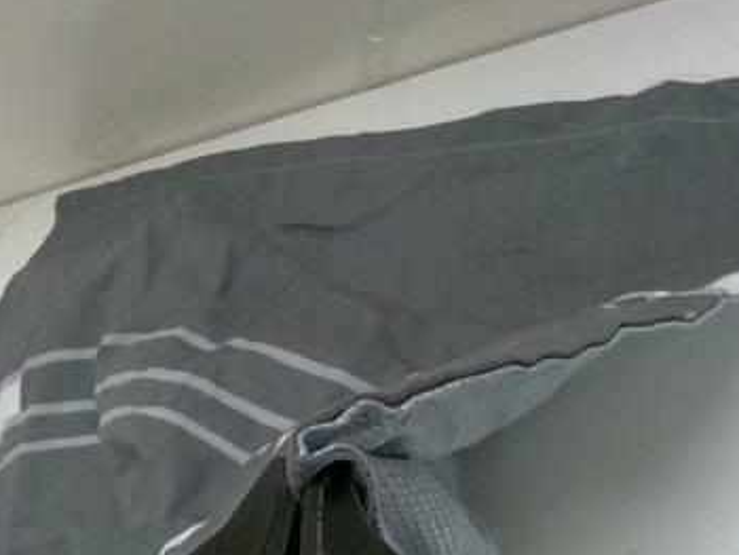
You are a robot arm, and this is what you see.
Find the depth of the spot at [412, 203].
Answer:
43.6 cm
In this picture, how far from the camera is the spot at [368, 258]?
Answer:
44.2 cm
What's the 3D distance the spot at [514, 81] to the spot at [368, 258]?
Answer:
13.0 cm
